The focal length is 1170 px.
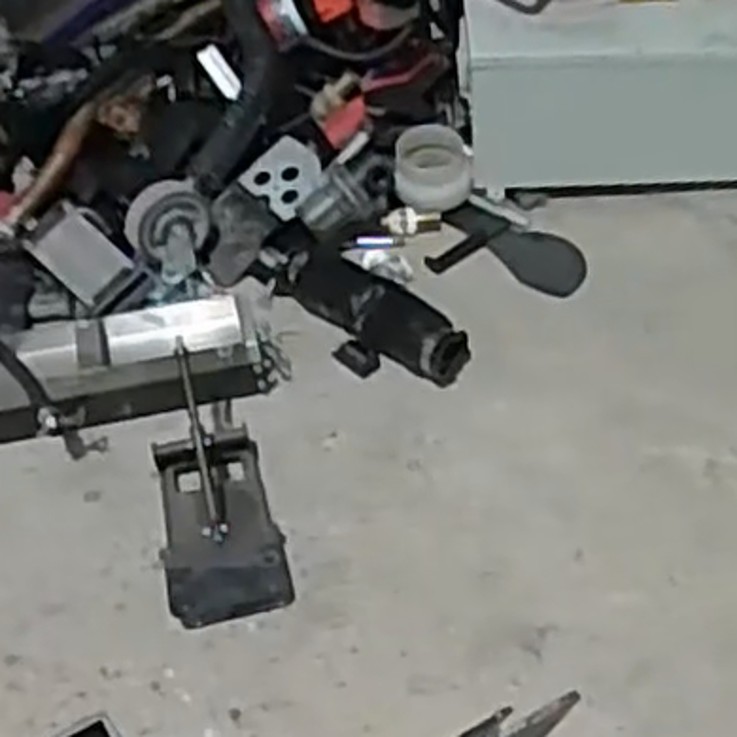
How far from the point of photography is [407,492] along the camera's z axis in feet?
3.98

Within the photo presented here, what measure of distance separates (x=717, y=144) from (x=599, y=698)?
2.426 feet

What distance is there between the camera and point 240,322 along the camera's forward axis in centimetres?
128.5

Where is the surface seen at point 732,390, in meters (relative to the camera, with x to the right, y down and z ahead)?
(0.405, 0.022, 1.274)

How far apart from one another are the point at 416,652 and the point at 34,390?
472 mm

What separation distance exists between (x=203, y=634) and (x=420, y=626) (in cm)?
20.5

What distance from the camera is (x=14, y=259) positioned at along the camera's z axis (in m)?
1.44

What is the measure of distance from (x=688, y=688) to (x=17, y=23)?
115.5cm

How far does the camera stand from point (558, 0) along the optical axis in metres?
1.42

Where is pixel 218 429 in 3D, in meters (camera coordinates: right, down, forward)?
(-0.154, 0.066, 1.250)

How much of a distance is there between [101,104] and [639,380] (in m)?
0.74

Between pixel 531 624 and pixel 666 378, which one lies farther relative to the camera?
pixel 666 378

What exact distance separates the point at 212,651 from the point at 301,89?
2.555ft

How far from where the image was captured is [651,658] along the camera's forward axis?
1.05 meters

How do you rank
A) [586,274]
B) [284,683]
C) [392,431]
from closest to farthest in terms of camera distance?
[284,683]
[392,431]
[586,274]

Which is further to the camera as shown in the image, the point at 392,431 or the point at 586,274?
the point at 586,274

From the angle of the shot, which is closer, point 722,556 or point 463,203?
point 722,556

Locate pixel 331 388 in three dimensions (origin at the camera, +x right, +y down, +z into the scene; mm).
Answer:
(-39, 24, 1317)

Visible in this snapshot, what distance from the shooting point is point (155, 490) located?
1.23 m

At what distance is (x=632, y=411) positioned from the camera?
1258mm

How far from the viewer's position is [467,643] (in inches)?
42.88

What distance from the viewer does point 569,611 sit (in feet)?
3.59

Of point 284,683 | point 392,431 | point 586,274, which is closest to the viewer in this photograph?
point 284,683
